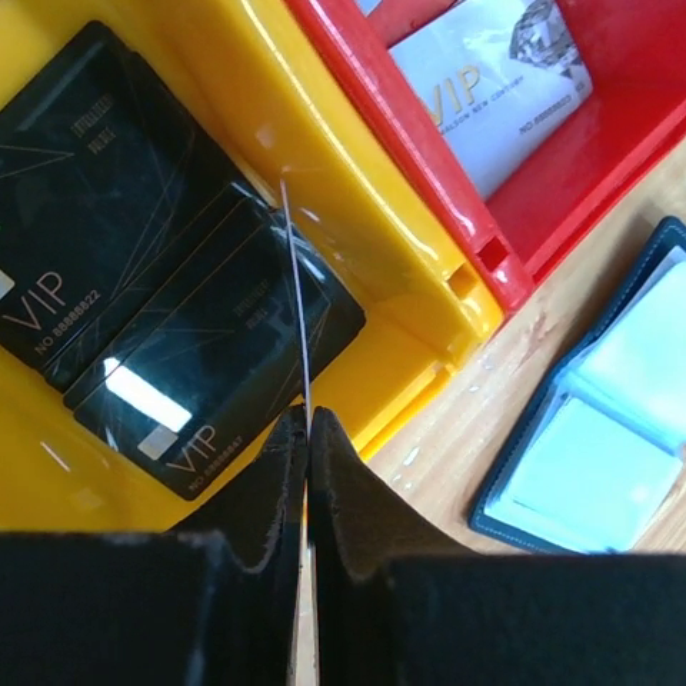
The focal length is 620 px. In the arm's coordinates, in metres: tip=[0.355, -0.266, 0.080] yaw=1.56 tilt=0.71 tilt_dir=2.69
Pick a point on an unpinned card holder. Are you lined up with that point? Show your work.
Unpinned card holder: at (679, 349)
Where the gripper would land if lowered straight down: (245, 356)
Offset right in the picture ≈ 0.194 m
Offset up in the picture ≈ -0.012 m
Picture right, in the arm's axes = (cos(yaw), sin(yaw)) = (cos(1.56), sin(1.56)) = (0.011, 1.000)
Picture up, in the arm's axes = (-sin(yaw), cos(yaw)) = (-1.000, 0.011)
Move = offset right × picture right + offset up × picture up = 0.194 × (0.011, 1.000) + (-0.012) × (-1.000, 0.011) = (0.014, 0.194) m
Goal = tip + move = (0.355, -0.266) + (0.014, 0.194) = (0.369, -0.072) m
Length of the move = √(0.014² + 0.194²) = 0.195 m
Lined up (within 0.02 m)? 0.195 ≥ 0.02, so no
